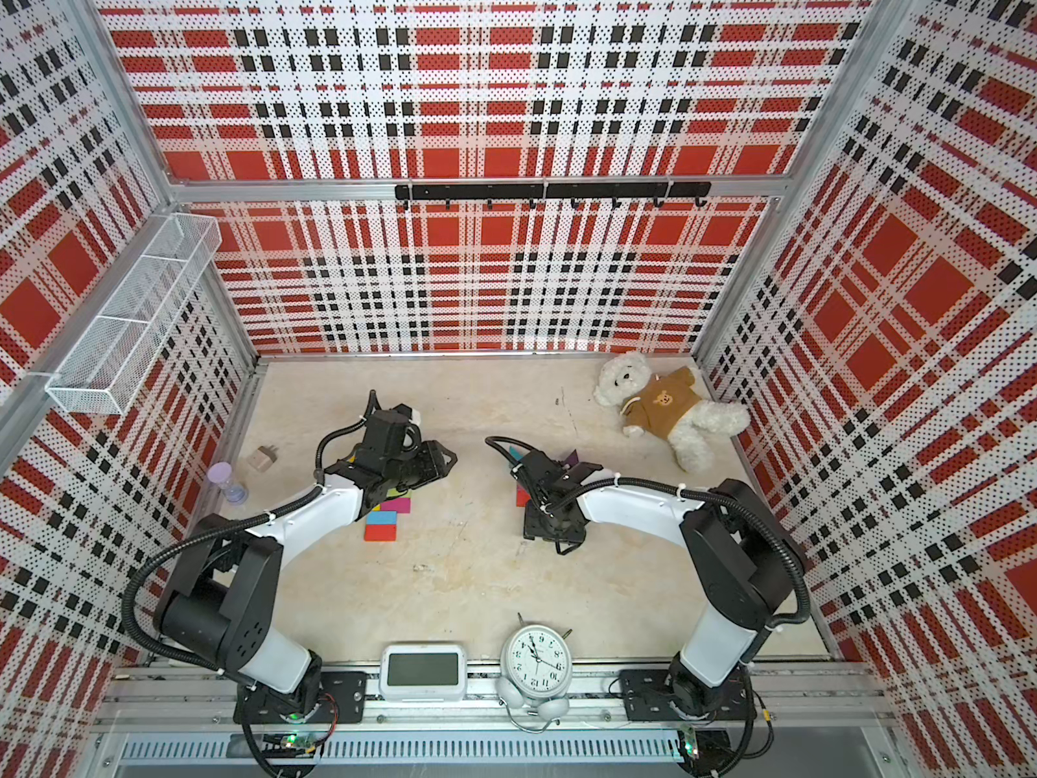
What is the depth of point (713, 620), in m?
0.558
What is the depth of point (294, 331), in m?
1.224
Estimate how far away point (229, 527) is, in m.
0.482
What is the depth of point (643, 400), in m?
1.052
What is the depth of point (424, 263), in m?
1.077
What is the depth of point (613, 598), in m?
0.857
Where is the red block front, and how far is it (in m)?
(371, 533), 0.915 m
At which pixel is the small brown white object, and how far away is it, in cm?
(262, 458), 101.5 cm
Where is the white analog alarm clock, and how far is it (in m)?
(536, 659), 0.746 m
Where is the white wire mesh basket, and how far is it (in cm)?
(104, 368), 70.2 cm
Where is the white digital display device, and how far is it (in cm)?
(439, 673), 72.9 cm
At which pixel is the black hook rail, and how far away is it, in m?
(404, 194), 0.899 m
